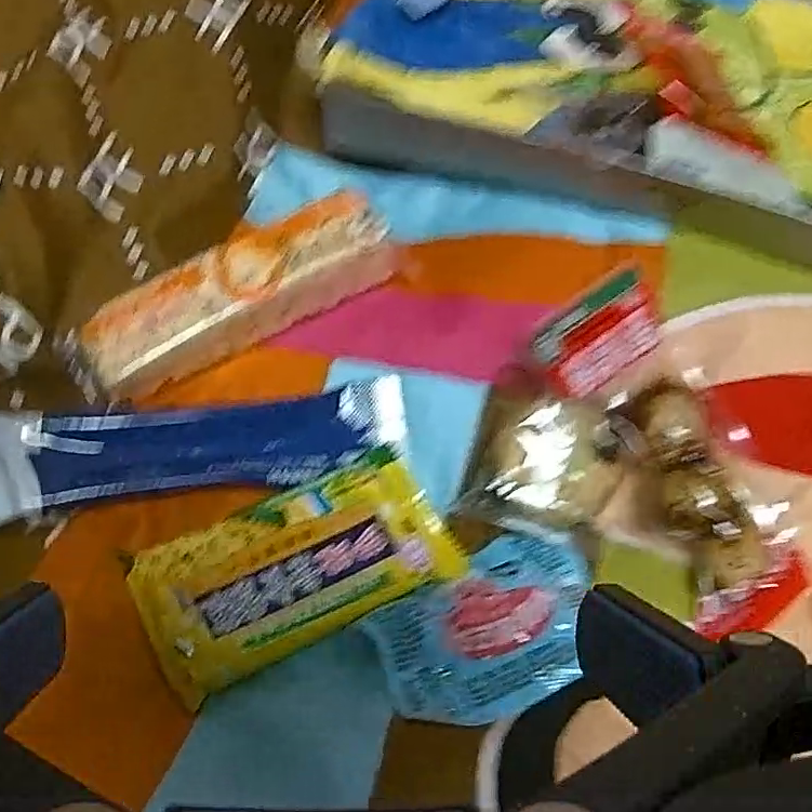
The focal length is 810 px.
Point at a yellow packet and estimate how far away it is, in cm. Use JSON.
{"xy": [239, 595], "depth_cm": 25.9}
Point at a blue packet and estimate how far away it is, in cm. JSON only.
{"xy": [479, 649], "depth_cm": 25.2}
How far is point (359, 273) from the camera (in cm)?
32.0
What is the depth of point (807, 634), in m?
0.256
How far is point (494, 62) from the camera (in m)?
0.406
